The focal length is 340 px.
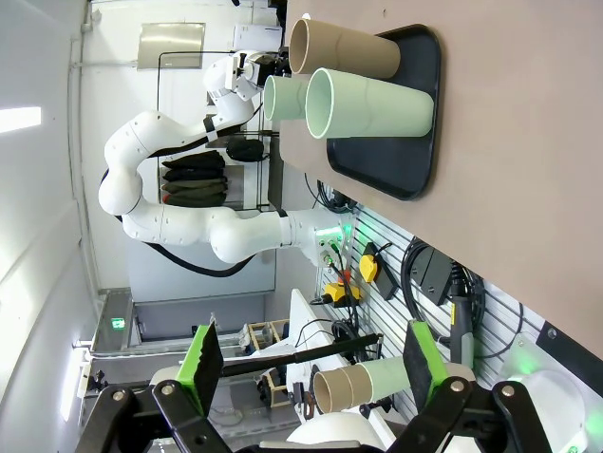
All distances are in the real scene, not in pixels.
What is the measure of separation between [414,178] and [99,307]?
493.4cm

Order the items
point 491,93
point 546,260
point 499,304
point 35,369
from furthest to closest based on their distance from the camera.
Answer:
point 35,369, point 499,304, point 491,93, point 546,260

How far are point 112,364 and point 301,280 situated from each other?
2342 mm

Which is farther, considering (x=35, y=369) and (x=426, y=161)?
(x=35, y=369)

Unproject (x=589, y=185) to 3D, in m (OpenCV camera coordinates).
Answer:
(0.261, -0.039, 0.231)

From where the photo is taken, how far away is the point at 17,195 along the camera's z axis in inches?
83.84

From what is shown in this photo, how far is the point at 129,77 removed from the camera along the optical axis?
11.993ft

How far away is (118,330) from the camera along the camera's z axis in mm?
4033

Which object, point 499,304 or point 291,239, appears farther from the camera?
point 291,239

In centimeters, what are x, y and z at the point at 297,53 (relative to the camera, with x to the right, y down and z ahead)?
(-0.6, -27.0, 48.9)

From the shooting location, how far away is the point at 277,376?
2.926 m

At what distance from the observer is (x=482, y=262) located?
368 millimetres

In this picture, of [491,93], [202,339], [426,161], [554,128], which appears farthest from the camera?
[426,161]

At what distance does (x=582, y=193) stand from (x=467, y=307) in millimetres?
334

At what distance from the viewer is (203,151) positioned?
4.157 meters

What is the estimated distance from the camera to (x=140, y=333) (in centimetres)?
468.1

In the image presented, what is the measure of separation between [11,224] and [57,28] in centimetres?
212.6

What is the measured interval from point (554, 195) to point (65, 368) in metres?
3.887

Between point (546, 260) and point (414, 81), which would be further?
point (414, 81)

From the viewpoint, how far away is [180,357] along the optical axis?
3.463 metres

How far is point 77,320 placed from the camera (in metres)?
3.347

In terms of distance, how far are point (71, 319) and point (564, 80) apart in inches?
168.26

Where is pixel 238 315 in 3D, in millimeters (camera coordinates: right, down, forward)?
(-954, 1353, 5028)
